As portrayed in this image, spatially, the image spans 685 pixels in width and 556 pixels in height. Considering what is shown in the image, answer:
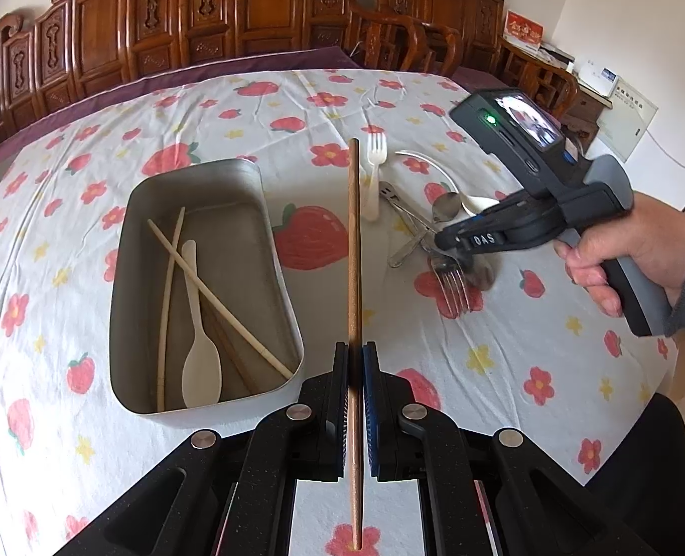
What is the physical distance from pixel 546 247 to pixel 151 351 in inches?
16.63

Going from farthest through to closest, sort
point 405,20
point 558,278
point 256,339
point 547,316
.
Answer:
point 405,20
point 558,278
point 547,316
point 256,339

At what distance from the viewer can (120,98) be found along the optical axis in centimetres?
69.7

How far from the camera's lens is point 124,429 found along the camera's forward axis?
163 mm

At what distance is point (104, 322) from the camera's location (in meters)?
0.206

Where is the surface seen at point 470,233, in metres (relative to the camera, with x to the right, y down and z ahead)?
(0.089, -0.031, 0.200)

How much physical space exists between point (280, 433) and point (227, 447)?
0.016 meters

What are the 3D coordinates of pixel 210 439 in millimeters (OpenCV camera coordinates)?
(-35, 43, 68)

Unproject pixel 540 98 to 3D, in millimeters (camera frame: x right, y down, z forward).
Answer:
(892, -822, 1014)

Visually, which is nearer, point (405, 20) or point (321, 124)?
point (321, 124)

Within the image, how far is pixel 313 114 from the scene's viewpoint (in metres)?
0.422

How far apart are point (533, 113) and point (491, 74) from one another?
146.9cm

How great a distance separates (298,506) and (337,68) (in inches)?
42.84

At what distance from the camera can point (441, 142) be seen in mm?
419

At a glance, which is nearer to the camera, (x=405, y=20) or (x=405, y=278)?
(x=405, y=278)

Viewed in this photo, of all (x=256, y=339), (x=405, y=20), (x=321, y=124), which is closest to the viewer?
(x=256, y=339)

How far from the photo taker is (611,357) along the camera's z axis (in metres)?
0.237

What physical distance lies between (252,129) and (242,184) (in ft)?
0.538

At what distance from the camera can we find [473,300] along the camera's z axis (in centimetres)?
26.0

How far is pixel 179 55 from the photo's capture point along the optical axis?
828 millimetres

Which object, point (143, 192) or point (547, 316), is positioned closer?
point (143, 192)

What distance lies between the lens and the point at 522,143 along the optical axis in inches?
5.58

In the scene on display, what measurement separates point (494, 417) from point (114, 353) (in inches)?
10.57
